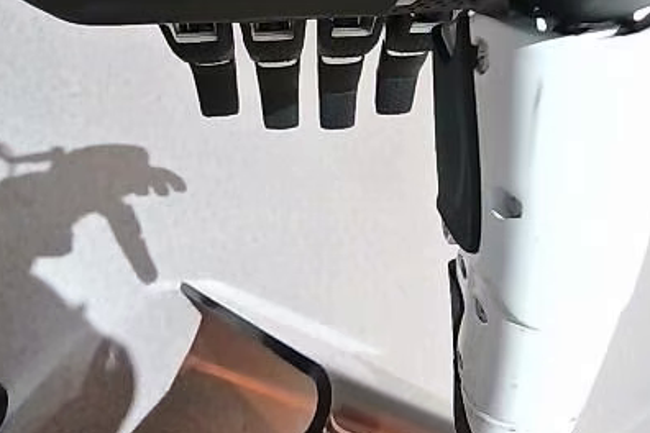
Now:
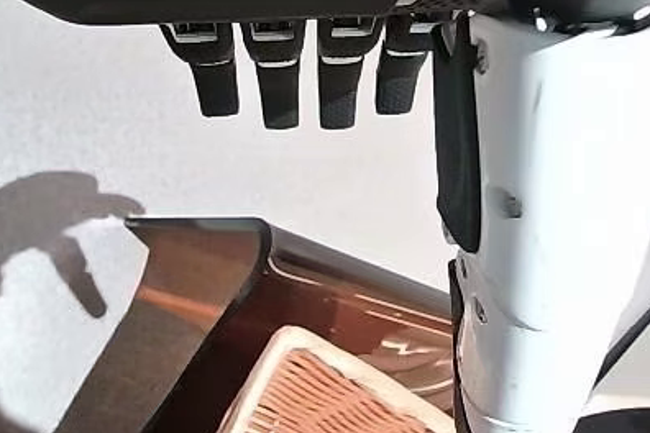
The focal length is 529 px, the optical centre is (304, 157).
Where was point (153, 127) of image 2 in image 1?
[220, 187]
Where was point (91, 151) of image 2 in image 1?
[157, 211]
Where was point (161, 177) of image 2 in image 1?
[223, 241]
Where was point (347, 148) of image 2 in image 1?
[416, 217]
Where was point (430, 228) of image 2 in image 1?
hidden
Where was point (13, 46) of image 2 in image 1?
[95, 102]
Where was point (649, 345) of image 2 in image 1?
out of view
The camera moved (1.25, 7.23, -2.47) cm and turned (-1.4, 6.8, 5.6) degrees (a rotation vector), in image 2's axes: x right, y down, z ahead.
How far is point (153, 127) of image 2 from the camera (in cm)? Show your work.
Same point in image 1: (220, 187)
Lens distortion: small
With the camera's turn undone = (220, 187) rotated by (1.4, -6.8, -5.6) degrees = (157, 186)
Parallax in y = 186 - 127 = 59 px
Pixels from centre = 186 - 157 = 29 px
Depth = (focal length * move down - pixels from centre * move ahead) / parallax = (529 * 7.23 - 29 * (-2.47)) / 59 = (3824.67 - (-71.63)) / 59 = 3896.3 / 59 = 66.0 cm
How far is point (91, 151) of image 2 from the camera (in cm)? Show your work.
Same point in image 1: (157, 211)
Lens distortion: small
With the camera's turn undone = (157, 211) rotated by (1.4, -6.8, -5.6) degrees = (93, 218)
Parallax in y = 218 - 151 = 67 px
Pixels from centre = 218 - 157 = 61 px
Depth = (focal length * move down - pixels from centre * move ahead) / parallax = (529 * 7.23 - 61 * (-2.47)) / 67 = (3824.67 - (-150.67)) / 67 = 3975.34 / 67 = 59.3 cm
